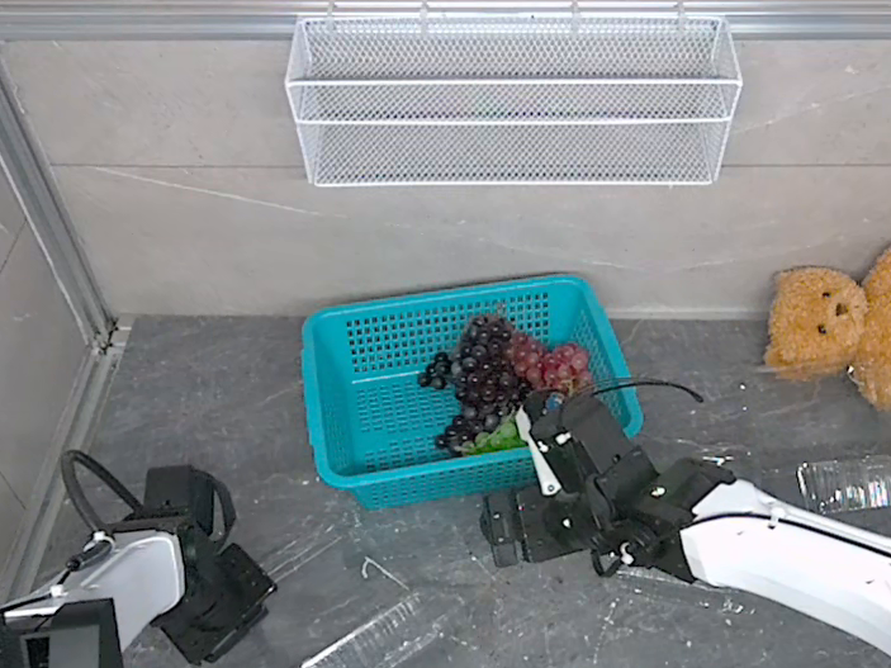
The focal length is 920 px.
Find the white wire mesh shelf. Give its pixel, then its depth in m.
(663, 112), 0.901 m
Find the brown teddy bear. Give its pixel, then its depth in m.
(824, 323), 1.113 m
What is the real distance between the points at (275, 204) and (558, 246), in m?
0.356
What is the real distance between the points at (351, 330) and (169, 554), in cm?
48.8
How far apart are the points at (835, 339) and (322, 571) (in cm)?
66.1
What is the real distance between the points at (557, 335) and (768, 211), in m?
0.303
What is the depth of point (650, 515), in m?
0.652
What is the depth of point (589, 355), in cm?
109.1
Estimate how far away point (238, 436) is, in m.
1.114
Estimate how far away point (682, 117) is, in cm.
90.1
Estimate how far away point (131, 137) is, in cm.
105.6
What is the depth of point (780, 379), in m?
1.164
